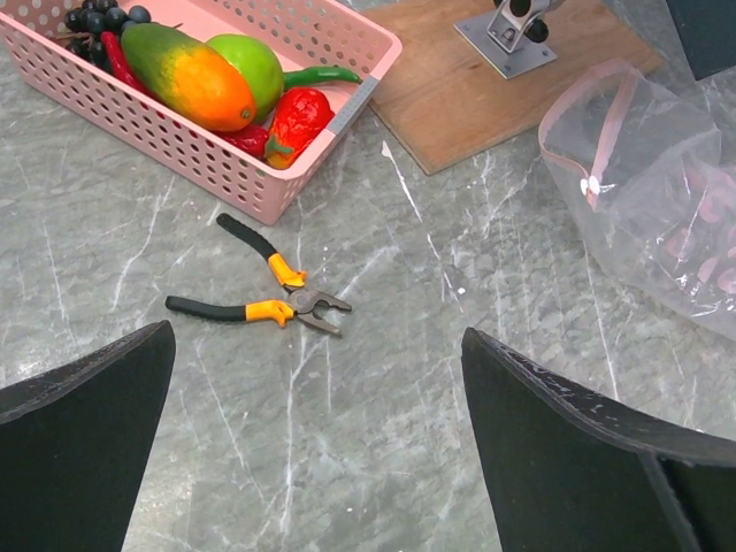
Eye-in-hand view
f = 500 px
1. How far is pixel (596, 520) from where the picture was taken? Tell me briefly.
About 7.4 centimeters.
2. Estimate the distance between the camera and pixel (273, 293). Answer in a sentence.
The depth is 40.2 centimeters.
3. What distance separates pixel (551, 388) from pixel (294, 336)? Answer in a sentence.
My estimate is 30.8 centimeters.
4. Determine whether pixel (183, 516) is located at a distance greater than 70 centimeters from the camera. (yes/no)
No
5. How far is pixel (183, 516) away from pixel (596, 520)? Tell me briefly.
Roughly 31.0 centimeters.
